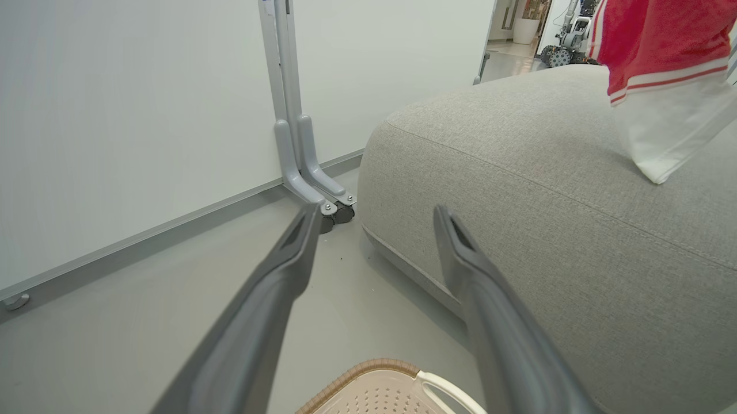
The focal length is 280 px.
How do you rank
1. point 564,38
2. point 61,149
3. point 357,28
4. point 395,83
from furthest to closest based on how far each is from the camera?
point 564,38
point 395,83
point 357,28
point 61,149

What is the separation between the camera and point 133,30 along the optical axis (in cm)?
44.1

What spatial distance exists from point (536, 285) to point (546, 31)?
13.419 feet

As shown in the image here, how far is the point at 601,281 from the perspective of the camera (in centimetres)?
27.7

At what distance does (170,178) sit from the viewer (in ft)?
1.889

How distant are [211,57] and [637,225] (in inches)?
27.61

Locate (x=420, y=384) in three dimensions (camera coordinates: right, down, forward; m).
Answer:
(0.059, 0.213, 0.314)

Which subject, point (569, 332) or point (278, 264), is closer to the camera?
point (278, 264)

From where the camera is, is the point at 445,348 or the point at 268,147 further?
the point at 268,147

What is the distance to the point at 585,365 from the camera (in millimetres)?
311

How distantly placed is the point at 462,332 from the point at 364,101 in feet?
2.223

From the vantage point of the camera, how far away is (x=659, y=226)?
25.9 cm

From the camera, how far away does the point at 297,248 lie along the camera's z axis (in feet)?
0.268

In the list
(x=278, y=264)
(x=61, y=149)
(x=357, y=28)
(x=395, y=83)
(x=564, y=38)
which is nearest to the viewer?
(x=278, y=264)

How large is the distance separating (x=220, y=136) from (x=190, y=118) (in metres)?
0.070

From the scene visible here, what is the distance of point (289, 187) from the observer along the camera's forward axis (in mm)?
758

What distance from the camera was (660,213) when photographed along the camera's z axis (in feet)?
0.870

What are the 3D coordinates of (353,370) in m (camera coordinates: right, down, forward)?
(-0.017, 0.195, 0.313)

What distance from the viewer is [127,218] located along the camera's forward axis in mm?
547

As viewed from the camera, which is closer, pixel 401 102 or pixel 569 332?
pixel 569 332

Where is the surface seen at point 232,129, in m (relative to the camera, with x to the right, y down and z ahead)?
(-0.305, -0.152, 0.627)

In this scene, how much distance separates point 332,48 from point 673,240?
0.734 m

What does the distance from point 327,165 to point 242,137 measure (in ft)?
0.933
